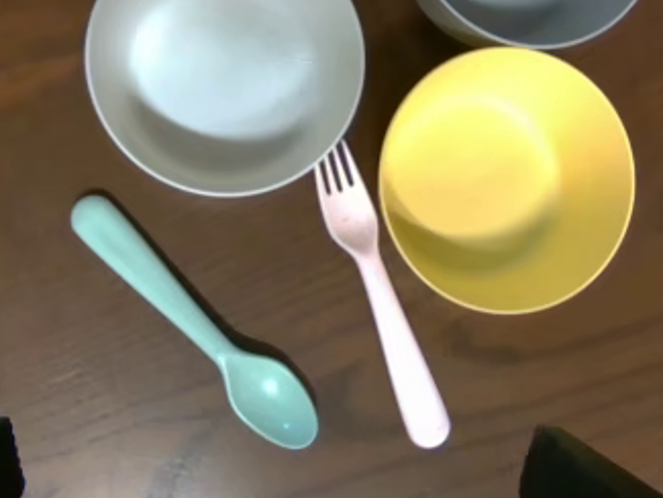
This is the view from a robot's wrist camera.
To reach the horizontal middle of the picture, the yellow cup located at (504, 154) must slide left.
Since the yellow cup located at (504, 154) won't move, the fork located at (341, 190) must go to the right in the image to meet it.
